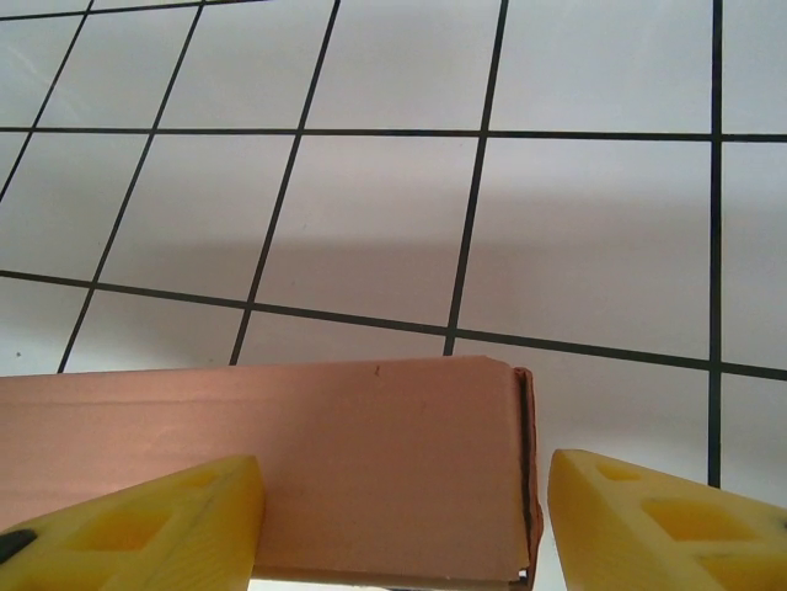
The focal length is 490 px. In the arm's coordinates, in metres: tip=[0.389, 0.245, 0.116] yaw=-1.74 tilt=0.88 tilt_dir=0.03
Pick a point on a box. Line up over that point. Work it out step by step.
Box: at (309, 468)
Where the gripper would land: (403, 480)
Error right in the image ≈ -0.018 m
Error up in the image ≈ 0.003 m
Image right, in the arm's axes = (cos(yaw), sin(yaw)) = (cos(-1.74), sin(-1.74)) = (-0.168, -0.986)
Image up, in the arm's axes = (-sin(yaw), cos(yaw)) = (0.986, -0.168)
Move = error right · image right + error up · image up = -0.018 · (-0.168, -0.986) + 0.003 · (0.986, -0.168) = (0.006, 0.017) m
Goal = tip + move = (0.389, 0.245) + (0.006, 0.017) = (0.395, 0.262) m
Length of the move = √(0.006² + 0.017²) = 0.018 m
Lined up before the move (within 0.02 m)? 0.018 < 0.02, so yes
